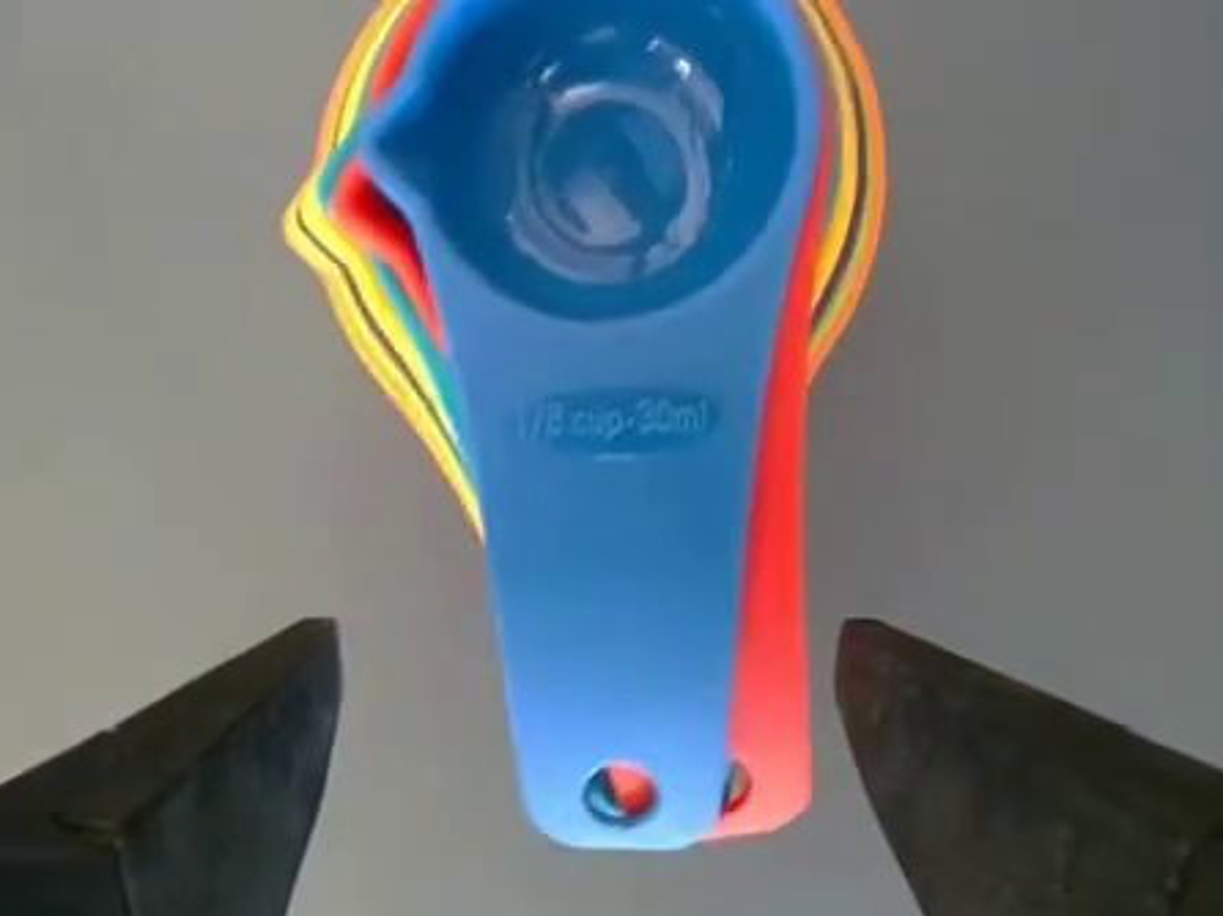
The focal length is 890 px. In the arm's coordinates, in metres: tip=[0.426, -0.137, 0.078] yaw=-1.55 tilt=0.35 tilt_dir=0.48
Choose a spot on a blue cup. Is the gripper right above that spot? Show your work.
Blue cup: pixel (643, 245)
Going straight down, the gripper lands at: (600, 641)
Offset right in the image ~ 0.006 m
Offset up in the image ~ 0.051 m
Image right, in the arm's axes = (cos(yaw), sin(yaw)) = (cos(-1.55), sin(-1.55)) = (0.021, -1.000)
Image up, in the arm's axes = (-sin(yaw), cos(yaw)) = (1.000, 0.021)
Move = offset right * image right + offset up * image up = 0.006 * (0.021, -1.000) + 0.051 * (1.000, 0.021) = (0.051, -0.005) m
Target = tip + move = (0.426, -0.137) + (0.051, -0.005) = (0.477, -0.142) m
Length of the move = sqrt(0.051**2 + (-0.005)**2) = 0.051 m
Lined up (within 0.02 m)? 0.051 >= 0.02, so no
